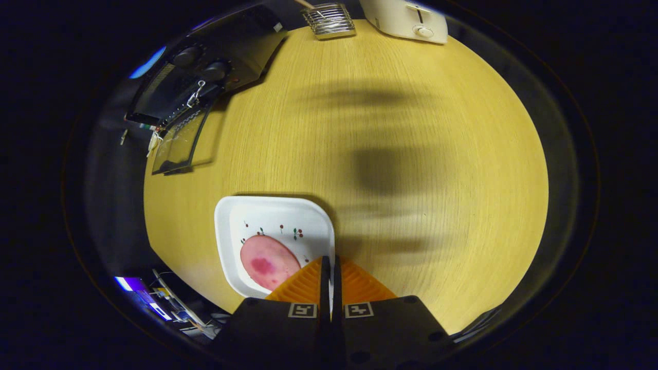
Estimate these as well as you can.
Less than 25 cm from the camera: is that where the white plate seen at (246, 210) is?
yes
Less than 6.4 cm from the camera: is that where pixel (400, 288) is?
no
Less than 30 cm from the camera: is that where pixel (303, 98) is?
yes
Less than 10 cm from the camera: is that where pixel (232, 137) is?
no
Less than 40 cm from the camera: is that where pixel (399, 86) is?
yes
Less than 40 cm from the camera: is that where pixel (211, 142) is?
yes
